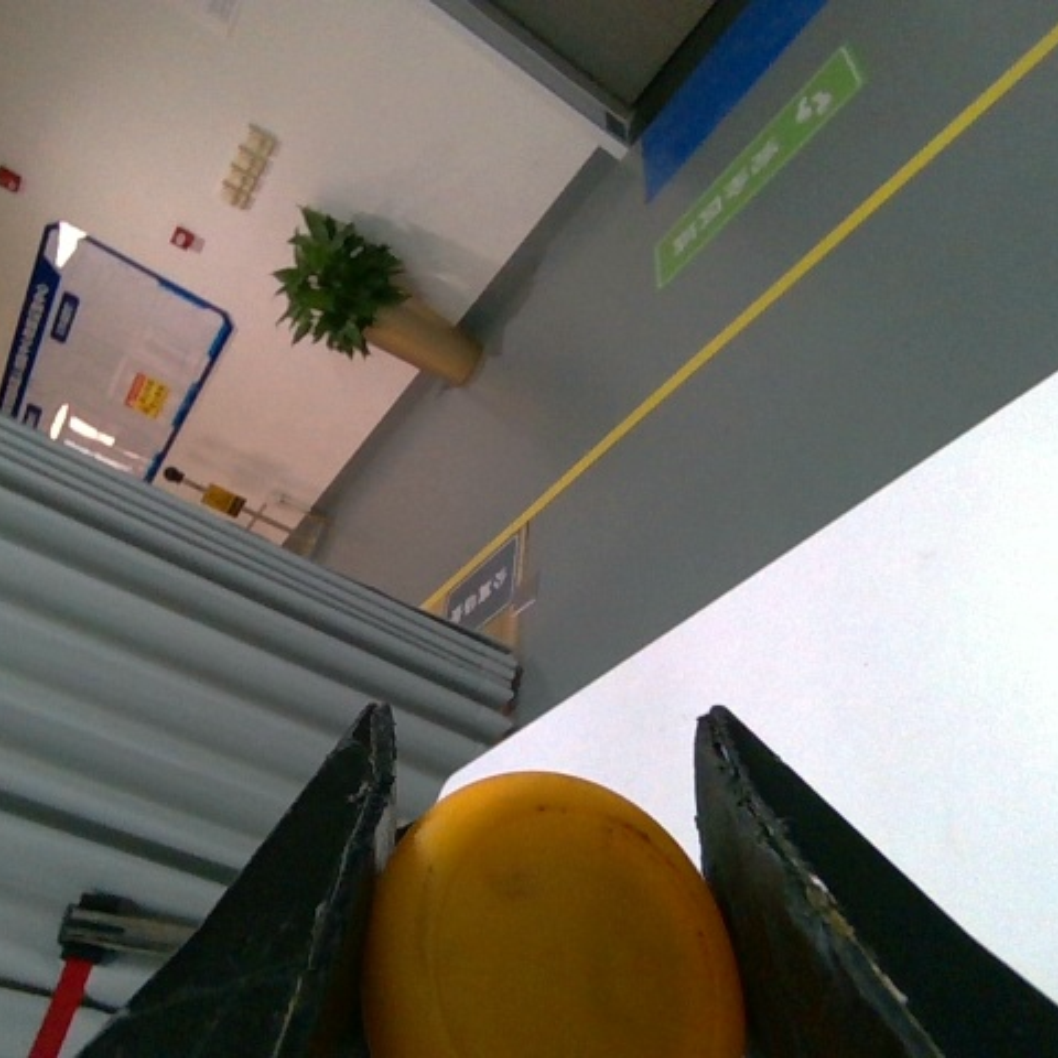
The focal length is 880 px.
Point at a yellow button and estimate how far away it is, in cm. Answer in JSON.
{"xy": [549, 929], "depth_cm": 7.6}
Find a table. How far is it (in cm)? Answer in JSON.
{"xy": [979, 664], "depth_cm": 41.4}
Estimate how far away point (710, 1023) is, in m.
0.076
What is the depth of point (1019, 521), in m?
0.428
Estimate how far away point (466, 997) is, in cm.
7.3
